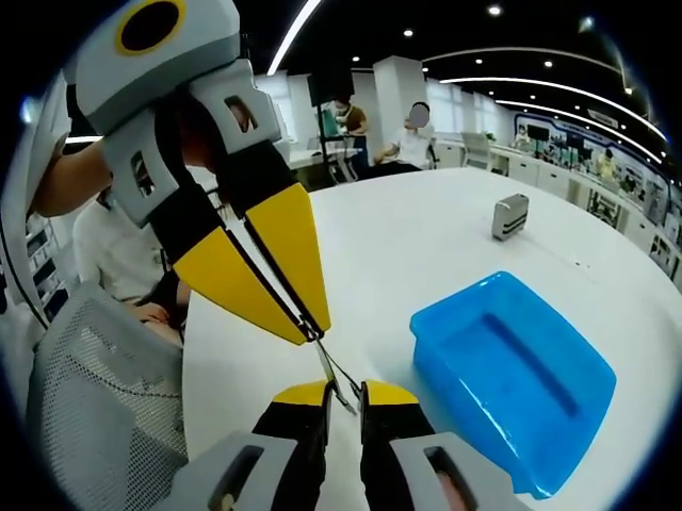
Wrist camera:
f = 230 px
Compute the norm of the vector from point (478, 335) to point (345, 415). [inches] 5.8in
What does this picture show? Two grippers with yellow tips meet around a thin object above a white table in an office, with people sitting and standing nearby.
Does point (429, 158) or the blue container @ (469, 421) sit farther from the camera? point (429, 158)
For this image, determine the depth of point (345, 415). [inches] 6.0in
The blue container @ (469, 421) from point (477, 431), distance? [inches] 0.4in
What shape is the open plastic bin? Roughly rectangular with rounded corners
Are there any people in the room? Yes, there are several people in the room.
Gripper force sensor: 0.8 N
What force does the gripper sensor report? 0.8 N
